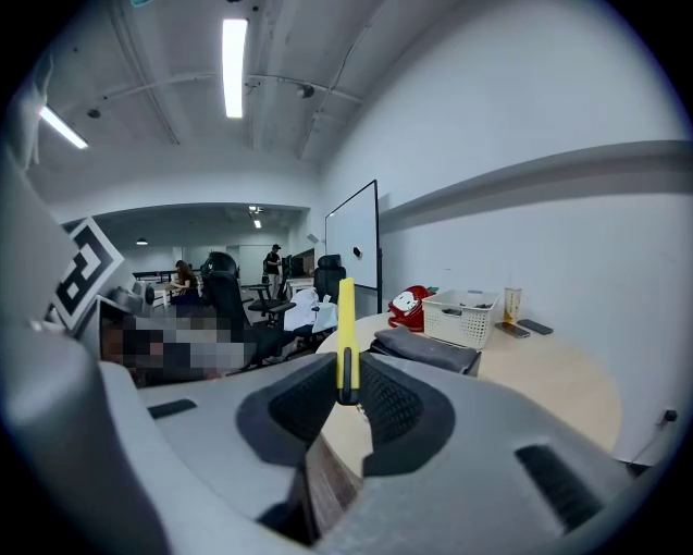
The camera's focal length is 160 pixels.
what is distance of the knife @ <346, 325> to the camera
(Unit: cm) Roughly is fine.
13 centimetres
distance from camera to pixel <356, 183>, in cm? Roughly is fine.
171 centimetres
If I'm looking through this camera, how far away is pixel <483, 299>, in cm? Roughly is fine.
65 centimetres
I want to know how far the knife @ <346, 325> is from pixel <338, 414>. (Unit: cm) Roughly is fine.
26 centimetres
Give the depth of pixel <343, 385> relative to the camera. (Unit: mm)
99 millimetres
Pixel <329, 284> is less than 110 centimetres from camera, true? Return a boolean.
false
